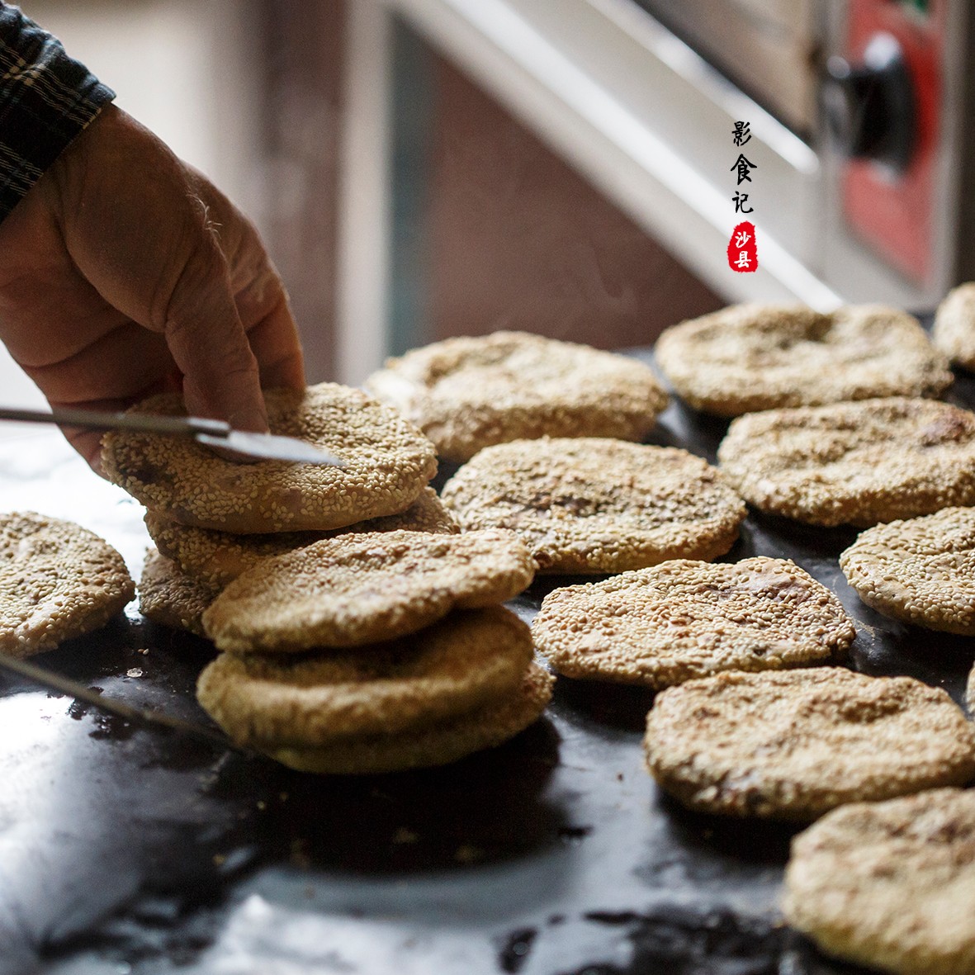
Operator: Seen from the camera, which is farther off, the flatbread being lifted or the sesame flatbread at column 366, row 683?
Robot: the flatbread being lifted
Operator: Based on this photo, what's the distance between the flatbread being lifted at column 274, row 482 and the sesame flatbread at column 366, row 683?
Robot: 107 millimeters
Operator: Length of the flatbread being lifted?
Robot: 110 millimeters
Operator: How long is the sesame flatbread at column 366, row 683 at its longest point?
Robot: 93 millimeters
